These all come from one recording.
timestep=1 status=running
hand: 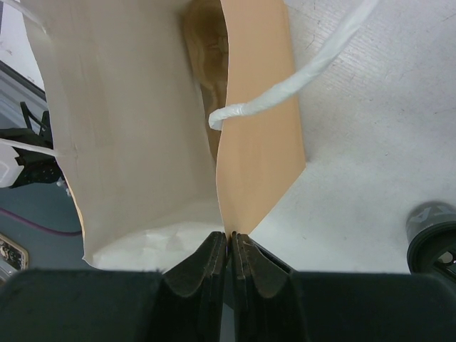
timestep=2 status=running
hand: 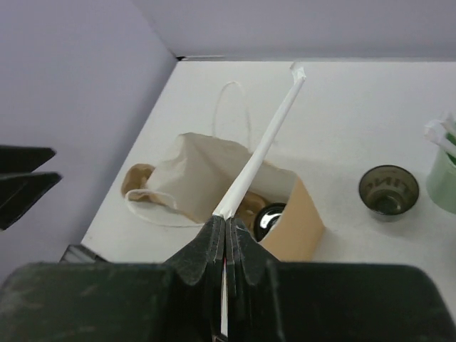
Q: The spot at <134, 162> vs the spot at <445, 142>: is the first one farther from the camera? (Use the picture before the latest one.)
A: Nope.
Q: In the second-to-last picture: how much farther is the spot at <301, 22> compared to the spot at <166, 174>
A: Approx. 7.5 centimetres.
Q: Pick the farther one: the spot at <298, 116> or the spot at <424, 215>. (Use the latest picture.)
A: The spot at <298, 116>.
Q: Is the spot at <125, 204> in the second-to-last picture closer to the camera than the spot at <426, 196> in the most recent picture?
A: Yep.
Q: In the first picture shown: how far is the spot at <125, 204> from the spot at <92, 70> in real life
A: Approx. 10.5 centimetres.
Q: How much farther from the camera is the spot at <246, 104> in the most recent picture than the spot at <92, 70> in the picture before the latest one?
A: 57.7 centimetres.
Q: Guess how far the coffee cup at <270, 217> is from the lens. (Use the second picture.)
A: Approx. 48.3 centimetres.
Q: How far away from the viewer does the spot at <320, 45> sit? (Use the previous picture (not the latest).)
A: Approx. 34.9 centimetres.
